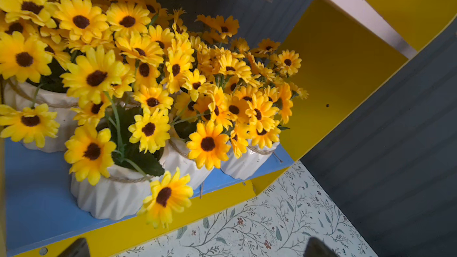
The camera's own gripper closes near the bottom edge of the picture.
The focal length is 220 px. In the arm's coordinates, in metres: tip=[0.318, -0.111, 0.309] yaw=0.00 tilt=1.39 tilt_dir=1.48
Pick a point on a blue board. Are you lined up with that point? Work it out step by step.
Blue board: at (47, 218)
Where the gripper would land if lowered vertically: below the picture
Gap right in the picture ≈ -0.087 m
Gap up in the picture ≈ 0.068 m
Picture right, in the arm's axes = (cos(yaw), sin(yaw)) = (cos(0.00), sin(0.00)) = (1.000, 0.000)
Picture up, in the arm's axes = (-sin(yaw), cos(yaw)) = (0.000, 1.000)
Move = gap right * picture right + gap up * picture up = -0.087 * (1.000, 0.000) + 0.068 * (0.000, 1.000) = (-0.087, 0.068) m
Target = tip + move = (0.318, -0.111) + (-0.087, 0.068) = (0.231, -0.043) m
Distance to move = sqrt((-0.087)^2 + 0.068^2) = 0.110 m
Lined up (within 0.02 m)? 0.110 >= 0.02, so no
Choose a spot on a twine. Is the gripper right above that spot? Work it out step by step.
Twine: at (60, 105)
Where the gripper would land if lowered vertically: below the picture
Gap right in the picture ≈ -0.111 m
Gap up in the picture ≈ 0.138 m
Picture right, in the arm's axes = (cos(yaw), sin(yaw)) = (cos(0.00), sin(0.00)) = (1.000, 0.000)
Picture up, in the arm's axes = (-sin(yaw), cos(yaw)) = (0.000, 1.000)
Move = gap right * picture right + gap up * picture up = -0.111 * (1.000, 0.000) + 0.138 * (0.000, 1.000) = (-0.111, 0.138) m
Target = tip + move = (0.318, -0.111) + (-0.111, 0.138) = (0.207, 0.027) m
Distance to move = sqrt((-0.111)^2 + 0.138^2) = 0.177 m
Lined up (within 0.02 m)? 0.177 >= 0.02, so no
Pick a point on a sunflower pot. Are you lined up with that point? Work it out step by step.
Sunflower pot: at (18, 92)
Where the gripper would land if lowered vertically: below the picture
Gap right in the picture ≈ -0.146 m
Gap up in the picture ≈ 0.135 m
Picture right, in the arm's axes = (cos(yaw), sin(yaw)) = (cos(0.00), sin(0.00)) = (1.000, 0.000)
Picture up, in the arm's axes = (-sin(yaw), cos(yaw)) = (0.000, 1.000)
Move = gap right * picture right + gap up * picture up = -0.146 * (1.000, 0.000) + 0.135 * (0.000, 1.000) = (-0.146, 0.135) m
Target = tip + move = (0.318, -0.111) + (-0.146, 0.135) = (0.172, 0.024) m
Distance to move = sqrt((-0.146)^2 + 0.135^2) = 0.199 m
Lined up (within 0.02 m)? 0.199 >= 0.02, so no
